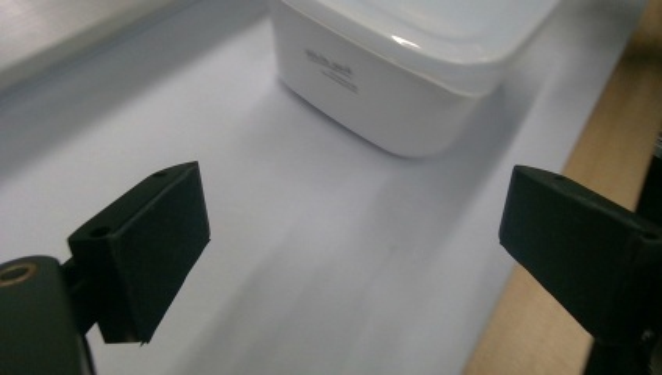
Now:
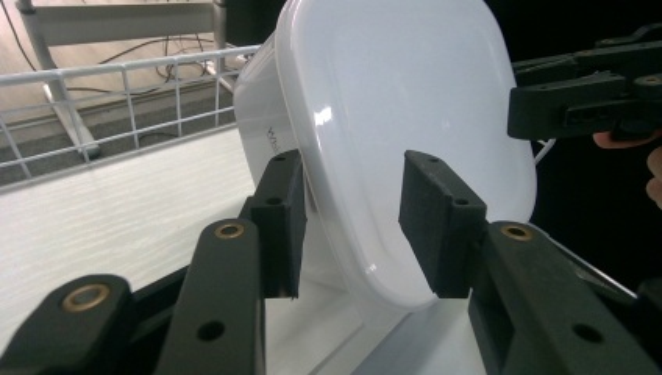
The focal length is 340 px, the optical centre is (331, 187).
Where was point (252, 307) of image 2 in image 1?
on the gripper
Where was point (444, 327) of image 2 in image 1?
out of view
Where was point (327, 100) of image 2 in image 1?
out of view
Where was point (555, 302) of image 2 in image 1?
on the gripper
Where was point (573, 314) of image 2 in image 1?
on the gripper
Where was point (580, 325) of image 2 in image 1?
on the gripper
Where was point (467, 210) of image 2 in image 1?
on the gripper
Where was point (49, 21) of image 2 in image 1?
out of view
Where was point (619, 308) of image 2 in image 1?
on the gripper
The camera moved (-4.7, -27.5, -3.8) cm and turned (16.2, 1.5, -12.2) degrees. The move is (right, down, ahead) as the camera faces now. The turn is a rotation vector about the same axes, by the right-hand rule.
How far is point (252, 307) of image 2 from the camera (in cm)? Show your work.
Match in image 1: it moves with the camera, so can't triangulate
Depth: about 5.7 cm
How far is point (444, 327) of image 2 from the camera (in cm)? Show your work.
Match in image 1: out of view, so can't triangulate
Depth: about 38.4 cm
